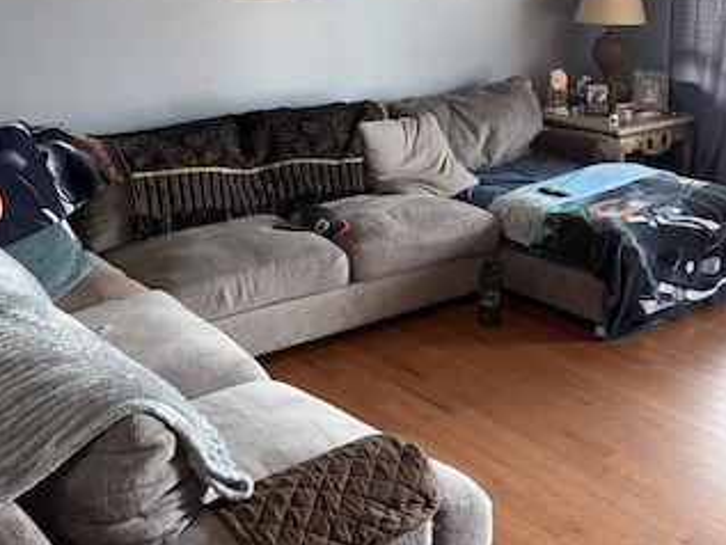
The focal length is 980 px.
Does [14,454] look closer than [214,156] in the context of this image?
Yes

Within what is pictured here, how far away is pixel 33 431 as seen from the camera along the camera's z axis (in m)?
1.71

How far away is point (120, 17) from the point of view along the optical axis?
13.5ft

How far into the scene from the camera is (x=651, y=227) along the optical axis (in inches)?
154

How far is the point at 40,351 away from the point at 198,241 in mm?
1887

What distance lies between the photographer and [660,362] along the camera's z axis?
370 centimetres

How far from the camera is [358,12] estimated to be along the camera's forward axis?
187 inches

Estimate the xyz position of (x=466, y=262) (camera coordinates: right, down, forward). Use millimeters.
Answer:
(446, -45, 4208)

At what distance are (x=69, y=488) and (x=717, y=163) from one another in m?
4.40

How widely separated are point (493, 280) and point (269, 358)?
0.95 m

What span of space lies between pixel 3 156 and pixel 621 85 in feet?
10.9

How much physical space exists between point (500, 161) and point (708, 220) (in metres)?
1.21

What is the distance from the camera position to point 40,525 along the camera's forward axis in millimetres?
1793

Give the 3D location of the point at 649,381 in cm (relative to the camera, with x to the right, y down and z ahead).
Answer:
(106, 40, 356)

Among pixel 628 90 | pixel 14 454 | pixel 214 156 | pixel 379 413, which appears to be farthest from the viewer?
pixel 628 90

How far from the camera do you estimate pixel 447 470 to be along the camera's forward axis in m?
2.24

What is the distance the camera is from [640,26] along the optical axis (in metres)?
5.48

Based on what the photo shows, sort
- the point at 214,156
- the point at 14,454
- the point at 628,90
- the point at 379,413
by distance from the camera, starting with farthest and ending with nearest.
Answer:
1. the point at 628,90
2. the point at 214,156
3. the point at 379,413
4. the point at 14,454

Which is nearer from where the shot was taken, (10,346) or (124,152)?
(10,346)

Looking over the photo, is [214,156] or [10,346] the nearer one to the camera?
[10,346]

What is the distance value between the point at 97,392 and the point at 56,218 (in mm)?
1927

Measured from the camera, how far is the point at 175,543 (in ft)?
5.92

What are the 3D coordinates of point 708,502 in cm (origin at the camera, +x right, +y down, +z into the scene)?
(101, 67, 281)
